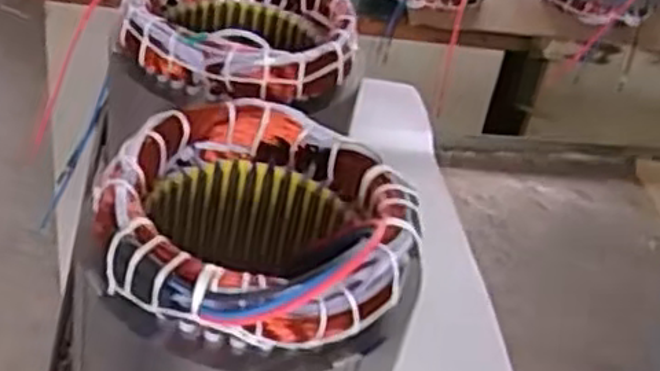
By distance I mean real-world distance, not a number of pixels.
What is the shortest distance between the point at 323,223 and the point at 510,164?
0.337 m

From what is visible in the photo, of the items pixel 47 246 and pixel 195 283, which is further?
pixel 47 246

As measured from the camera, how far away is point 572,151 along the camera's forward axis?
30.08 inches

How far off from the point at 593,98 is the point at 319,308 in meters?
0.893

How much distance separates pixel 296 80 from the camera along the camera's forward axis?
1.630ft

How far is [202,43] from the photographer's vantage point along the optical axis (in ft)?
1.570

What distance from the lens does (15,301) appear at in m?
1.591

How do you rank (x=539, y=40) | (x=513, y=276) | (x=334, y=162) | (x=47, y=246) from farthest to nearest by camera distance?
(x=47, y=246) > (x=539, y=40) > (x=513, y=276) > (x=334, y=162)

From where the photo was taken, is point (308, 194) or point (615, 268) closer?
point (308, 194)

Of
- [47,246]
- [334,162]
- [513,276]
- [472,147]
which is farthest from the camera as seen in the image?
[47,246]

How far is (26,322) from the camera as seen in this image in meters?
1.538

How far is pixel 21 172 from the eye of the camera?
1909 millimetres

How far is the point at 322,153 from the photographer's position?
44.5cm

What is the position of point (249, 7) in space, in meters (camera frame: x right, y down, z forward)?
(-0.056, -0.123, 0.602)

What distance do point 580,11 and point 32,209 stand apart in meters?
1.213

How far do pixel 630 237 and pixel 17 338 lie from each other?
43.54 inches

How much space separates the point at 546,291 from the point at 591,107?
60.9cm

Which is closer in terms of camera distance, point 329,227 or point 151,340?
point 151,340

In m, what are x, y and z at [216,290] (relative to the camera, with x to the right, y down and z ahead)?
(-0.044, 0.041, 0.341)

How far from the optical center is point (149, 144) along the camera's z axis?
408mm

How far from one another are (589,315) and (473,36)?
524 mm

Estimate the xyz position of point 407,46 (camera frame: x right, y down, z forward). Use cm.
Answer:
(9.4, -16.9, 106.9)

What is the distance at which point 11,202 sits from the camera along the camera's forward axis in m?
1.845
